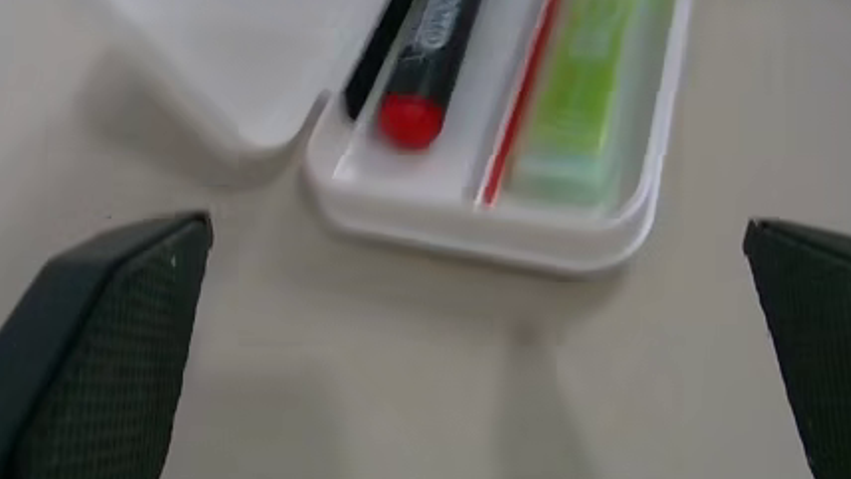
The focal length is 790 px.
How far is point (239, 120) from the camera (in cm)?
19.7
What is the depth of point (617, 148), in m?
0.196
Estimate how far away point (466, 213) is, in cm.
18.0
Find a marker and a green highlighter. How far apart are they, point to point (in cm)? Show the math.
Marker: pixel (418, 96), depth ≈ 20.9 cm
Green highlighter: pixel (577, 132), depth ≈ 19.3 cm
Offset across the image ≈ 4.0 cm
Depth offset = 20.9 − 19.3 = 1.6 cm
Straight-line distance = √(offset across the image² + depth offset²) = √(4.0² + 1.6²) = 4.3 cm
